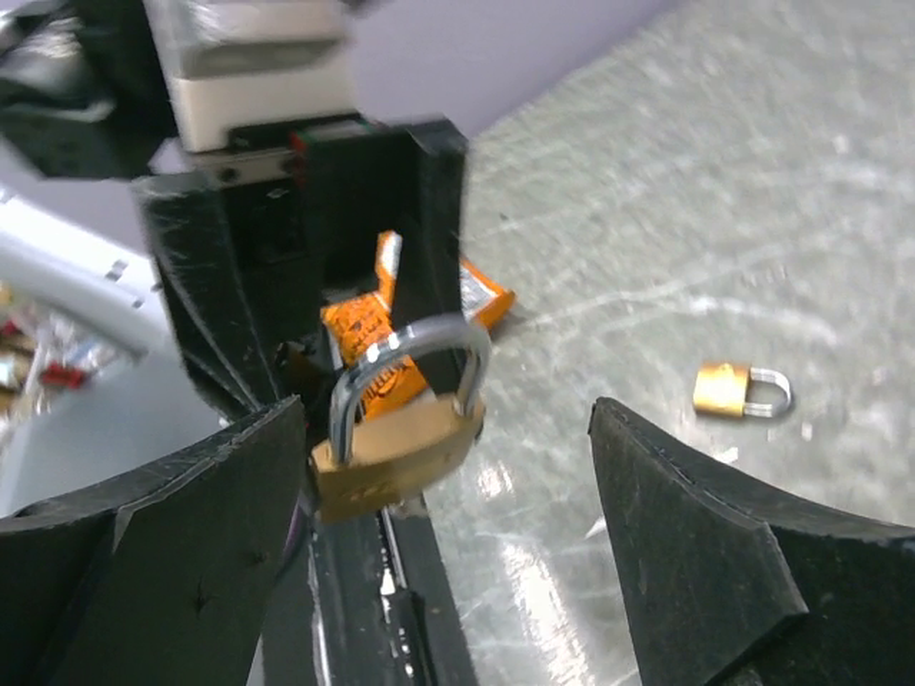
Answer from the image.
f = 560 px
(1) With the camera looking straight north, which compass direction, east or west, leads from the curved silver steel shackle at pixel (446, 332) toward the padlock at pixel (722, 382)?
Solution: East.
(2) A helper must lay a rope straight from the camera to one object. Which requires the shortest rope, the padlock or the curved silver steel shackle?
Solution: The curved silver steel shackle.
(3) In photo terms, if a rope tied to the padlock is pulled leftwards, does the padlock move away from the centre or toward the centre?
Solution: Toward the centre.
